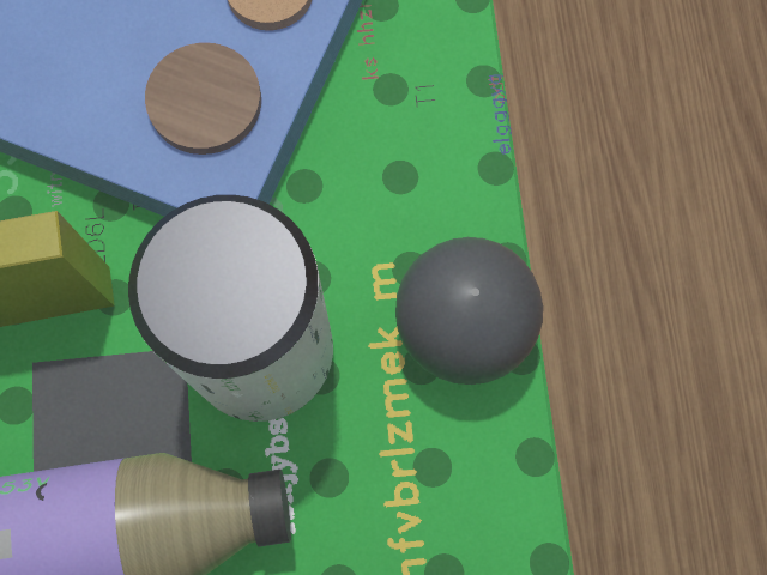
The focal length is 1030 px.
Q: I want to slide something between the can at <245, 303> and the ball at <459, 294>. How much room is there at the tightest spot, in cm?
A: ~2.9 cm.
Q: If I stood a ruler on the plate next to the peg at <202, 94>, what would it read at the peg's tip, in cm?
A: ~0.7 cm.
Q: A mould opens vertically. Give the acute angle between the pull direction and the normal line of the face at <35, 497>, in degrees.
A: ~34°.
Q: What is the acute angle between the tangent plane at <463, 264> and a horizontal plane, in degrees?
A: ~25°.
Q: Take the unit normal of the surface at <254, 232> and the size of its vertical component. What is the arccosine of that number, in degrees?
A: ~0°.
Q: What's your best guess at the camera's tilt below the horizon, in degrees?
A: ~75°.
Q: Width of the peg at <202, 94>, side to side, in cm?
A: ~5.2 cm.
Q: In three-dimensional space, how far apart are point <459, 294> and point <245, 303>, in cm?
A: ~10.0 cm.
